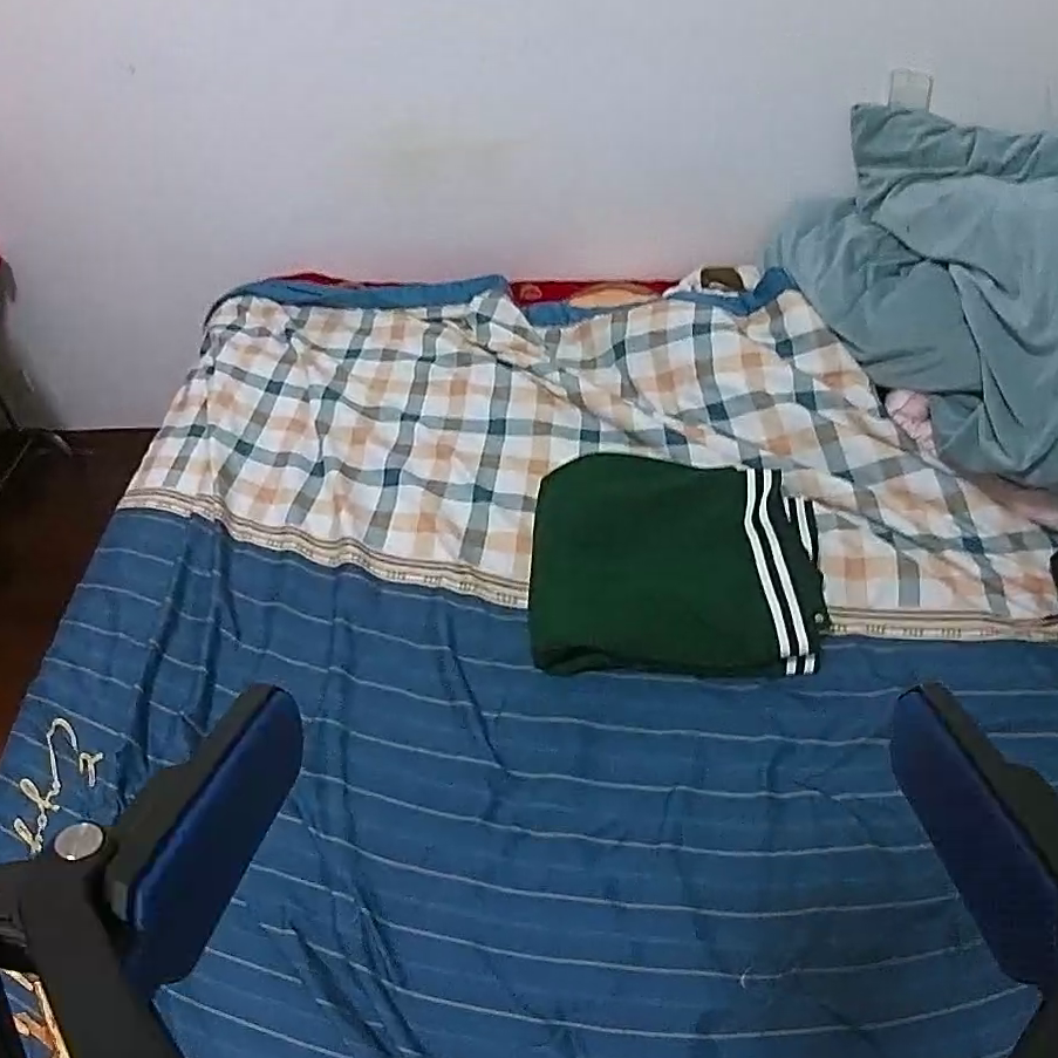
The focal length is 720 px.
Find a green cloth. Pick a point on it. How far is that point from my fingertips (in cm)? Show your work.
Where the fingertips would meet: pixel (587, 668), depth ≈ 13.1 cm
Green cloth: pixel (661, 567), depth ≈ 77.4 cm
Ahead = object depth − fingertip depth = 77.4 − 13.1 = 64.3 cm
Right of the fingertips ≈ 8.0 cm
Down from the fingertips ≈ 5.8 cm
Distance = √(ahead² + right² + down²) = √(64.3² + 8.0² + 5.8²) = 65.1 cm
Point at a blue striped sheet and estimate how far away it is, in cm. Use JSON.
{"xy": [538, 932], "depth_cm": 56.4}
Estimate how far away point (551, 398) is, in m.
1.043
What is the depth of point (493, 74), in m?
1.003
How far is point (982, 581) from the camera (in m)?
0.789
